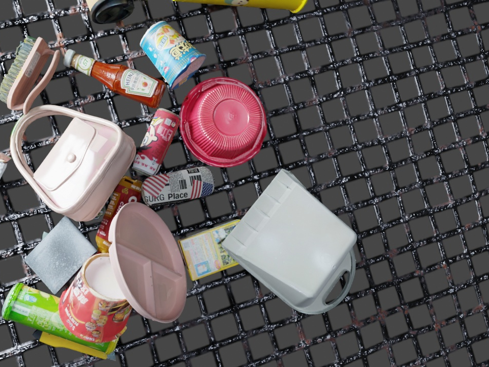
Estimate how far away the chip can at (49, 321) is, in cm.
88.9
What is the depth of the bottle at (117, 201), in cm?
92.1
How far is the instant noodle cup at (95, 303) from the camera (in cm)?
85.4
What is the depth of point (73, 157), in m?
0.844
